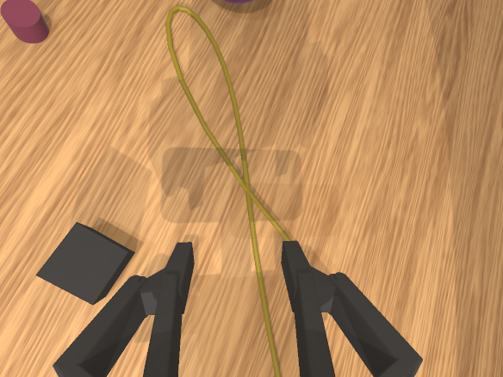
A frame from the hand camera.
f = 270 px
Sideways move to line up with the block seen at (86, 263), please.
Left: 0.074m
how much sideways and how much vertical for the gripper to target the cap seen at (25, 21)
Left: 0.125m / up: 0.114m
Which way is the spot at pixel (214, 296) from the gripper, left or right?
Left
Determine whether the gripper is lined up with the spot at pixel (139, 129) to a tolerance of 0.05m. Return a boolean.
False
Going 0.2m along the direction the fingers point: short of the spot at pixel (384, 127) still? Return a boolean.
False
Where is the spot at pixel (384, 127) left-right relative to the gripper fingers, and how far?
Right: 0.130m
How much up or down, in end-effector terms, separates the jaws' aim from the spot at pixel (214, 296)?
Down: 0.040m
